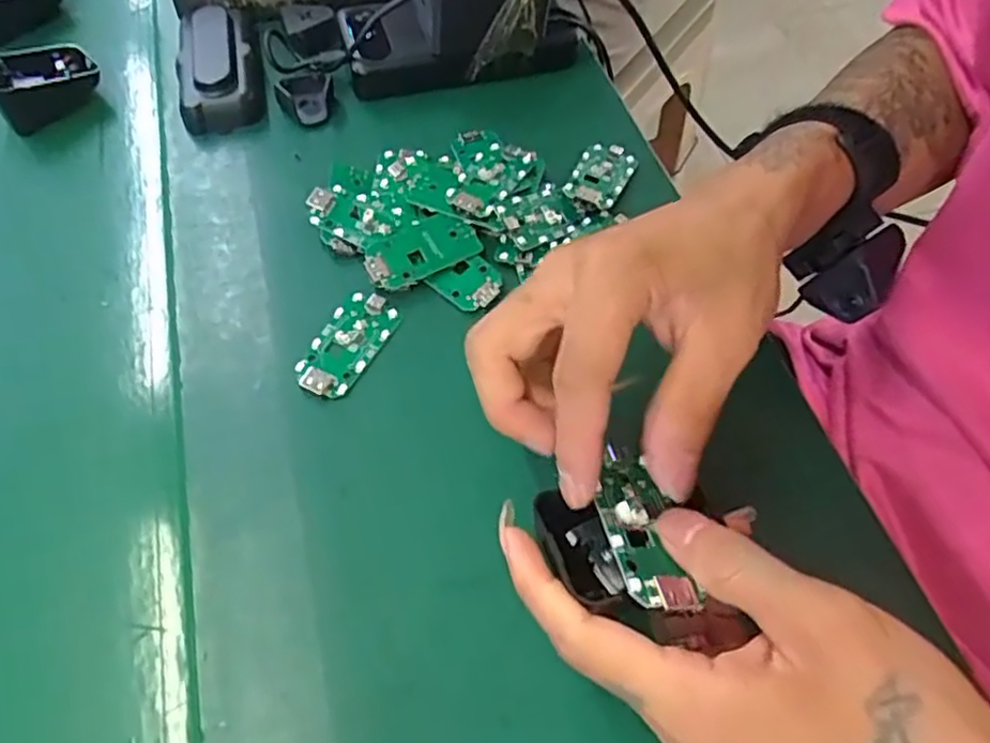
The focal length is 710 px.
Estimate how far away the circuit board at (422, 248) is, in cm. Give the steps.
Edge pixels: (369, 276), (471, 226)
Actual size ≈ 6.2 cm
Size in the image = √((471 - 369)² + (276 - 226)²) = 114 px
Distance = focal length · actual size / size in the image = 710 · 6.2 / 114 = 38.6 cm
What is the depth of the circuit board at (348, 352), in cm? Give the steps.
Edge pixels: (383, 295), (309, 393)
Actual size ≈ 6.2 cm
Size in the image = √((383 - 309)² + (393 - 295)²) = 123 px
Distance = focal length · actual size / size in the image = 710 · 6.2 / 123 = 35.8 cm
